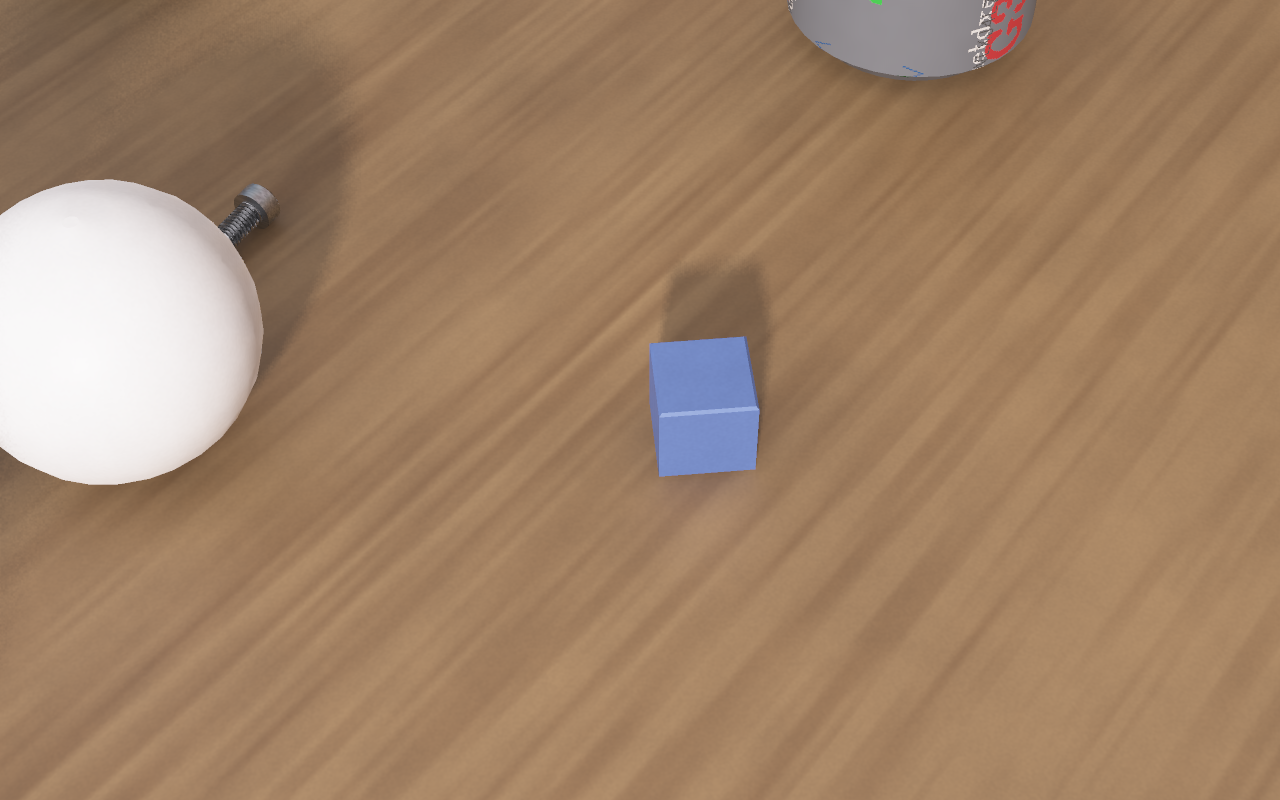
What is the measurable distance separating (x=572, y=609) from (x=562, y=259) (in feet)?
0.298

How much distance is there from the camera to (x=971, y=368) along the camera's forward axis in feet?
1.199

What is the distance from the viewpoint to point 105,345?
0.307 metres

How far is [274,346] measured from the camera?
371mm

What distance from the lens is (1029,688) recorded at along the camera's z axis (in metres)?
0.316

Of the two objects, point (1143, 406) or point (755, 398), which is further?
point (1143, 406)

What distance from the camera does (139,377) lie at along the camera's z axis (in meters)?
0.311

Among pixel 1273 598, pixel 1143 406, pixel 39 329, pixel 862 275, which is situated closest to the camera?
pixel 39 329

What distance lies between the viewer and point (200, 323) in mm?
316

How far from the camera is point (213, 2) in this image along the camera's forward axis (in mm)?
447

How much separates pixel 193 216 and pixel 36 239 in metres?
0.029

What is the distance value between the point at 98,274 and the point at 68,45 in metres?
0.150

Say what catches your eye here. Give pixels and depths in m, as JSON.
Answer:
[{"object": "ball", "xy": [120, 332], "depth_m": 0.308}]

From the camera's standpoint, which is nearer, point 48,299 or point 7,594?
point 48,299

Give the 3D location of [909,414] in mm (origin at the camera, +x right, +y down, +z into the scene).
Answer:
(54, 3, 358)

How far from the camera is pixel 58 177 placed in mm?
405

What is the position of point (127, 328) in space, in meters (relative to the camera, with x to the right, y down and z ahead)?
(-0.088, -0.012, 0.308)

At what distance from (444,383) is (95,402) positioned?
7.7 centimetres
